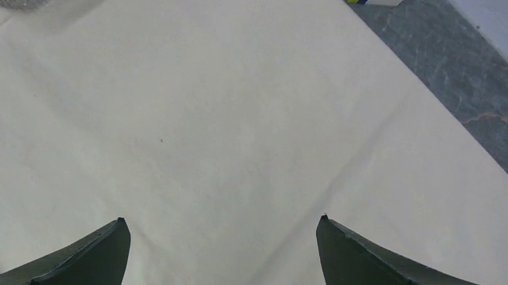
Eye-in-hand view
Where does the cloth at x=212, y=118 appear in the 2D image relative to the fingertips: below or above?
Above
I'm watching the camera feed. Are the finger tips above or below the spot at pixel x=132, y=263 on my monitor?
Above
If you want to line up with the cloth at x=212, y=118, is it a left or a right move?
Left
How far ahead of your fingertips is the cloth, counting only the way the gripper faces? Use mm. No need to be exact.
About 157 millimetres
